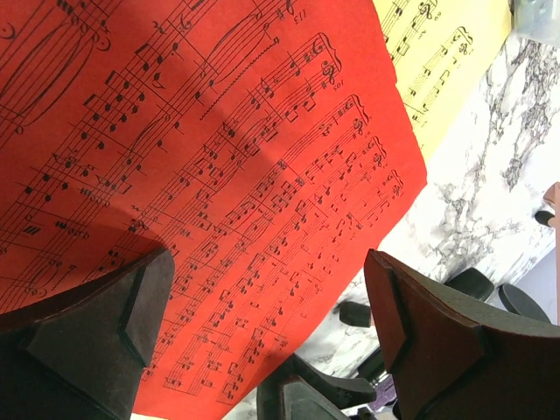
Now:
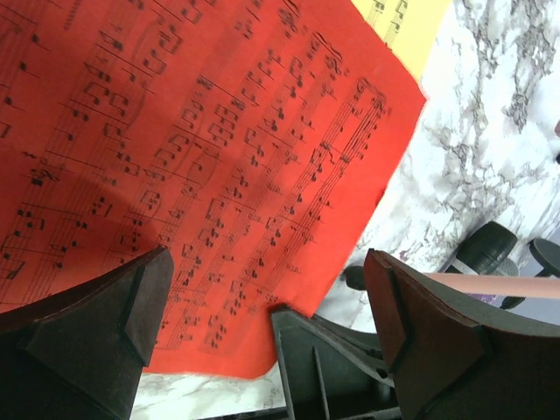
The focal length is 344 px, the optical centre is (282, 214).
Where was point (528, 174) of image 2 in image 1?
[510, 227]
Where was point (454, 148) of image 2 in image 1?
[454, 202]
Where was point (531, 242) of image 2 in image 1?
[500, 287]
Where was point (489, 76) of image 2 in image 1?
[495, 142]
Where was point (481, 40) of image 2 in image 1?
[495, 112]
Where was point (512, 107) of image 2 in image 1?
[508, 169]
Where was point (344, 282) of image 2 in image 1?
[337, 315]
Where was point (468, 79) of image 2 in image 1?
[477, 144]
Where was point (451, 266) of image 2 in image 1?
hidden
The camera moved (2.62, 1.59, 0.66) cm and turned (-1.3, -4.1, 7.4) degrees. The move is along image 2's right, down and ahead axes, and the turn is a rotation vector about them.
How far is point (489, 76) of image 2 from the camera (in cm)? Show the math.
In image 1: (495, 142)
Lens distortion: small
Without the rotation = (495, 142) rotated by (1.3, 4.1, -7.4) degrees = (520, 100)
Disparity in x = 520 - 489 = 31 px
Pixels from centre = 520 - 282 = 238 px
Depth = (focal length * move right - pixels from centre * move ahead) / disparity = (344 * 2.62 - 238 * 0.66) / 31 = (901.28 - 157.08) / 31 = 744.2 / 31 = 24.0 cm
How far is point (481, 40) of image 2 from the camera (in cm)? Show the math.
In image 1: (495, 112)
Lens distortion: small
Without the rotation = (495, 112) rotated by (1.3, 4.1, -7.4) degrees = (516, 69)
Disparity in x = 516 - 481 = 35 px
Pixels from centre = 516 - 282 = 234 px
Depth = (focal length * move right - pixels from centre * move ahead) / disparity = (344 * 2.62 - 234 * 0.66) / 35 = (901.28 - 154.44) / 35 = 746.84 / 35 = 21.3 cm
